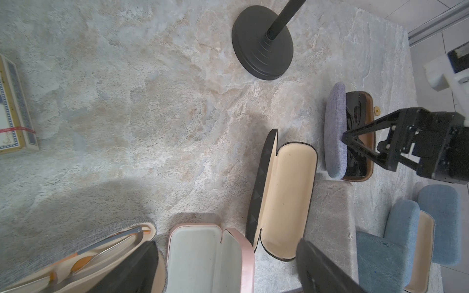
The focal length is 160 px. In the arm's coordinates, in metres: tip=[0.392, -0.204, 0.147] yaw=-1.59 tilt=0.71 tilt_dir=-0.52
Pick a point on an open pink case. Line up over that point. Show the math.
Open pink case: pixel (203, 254)
Spot straight below the gripper: (189, 208)
Error right in the picture ≈ 0.018 m
Error up in the picture ≈ -0.054 m
Picture right, in the arm's axes = (cos(yaw), sin(yaw)) = (cos(-1.59), sin(-1.59)) = (-0.019, -1.000)
Picture up, in the arm's axes = (-sin(yaw), cos(yaw)) = (1.000, -0.019)
Move = error right × picture right + error up × picture up = 0.018 × (-0.019, -1.000) + (-0.054) × (1.000, -0.019) = (-0.054, -0.017) m
Goal = tip + move = (0.392, -0.204) + (-0.054, -0.017) = (0.338, -0.221) m
Length of the move = √((-0.054)² + (-0.017)²) = 0.057 m
Lined up to begin with (within 0.02 m)? 0.057 ≥ 0.02, so no
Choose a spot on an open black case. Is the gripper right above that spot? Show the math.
Open black case: pixel (284, 197)
Spot straight below the gripper: (189, 208)
Error right in the picture ≈ 0.145 m
Error up in the picture ≈ 0.008 m
Picture right, in the arm's axes = (cos(yaw), sin(yaw)) = (cos(-1.59), sin(-1.59)) = (-0.019, -1.000)
Picture up, in the arm's axes = (-sin(yaw), cos(yaw)) = (1.000, -0.019)
Move = error right × picture right + error up × picture up = 0.145 × (-0.019, -1.000) + 0.008 × (1.000, -0.019) = (0.005, -0.145) m
Goal = tip + move = (0.392, -0.204) + (0.005, -0.145) = (0.397, -0.349) m
Length of the move = √(0.005² + (-0.145)²) = 0.145 m
Lined up (within 0.02 m)? 0.145 ≥ 0.02, so no
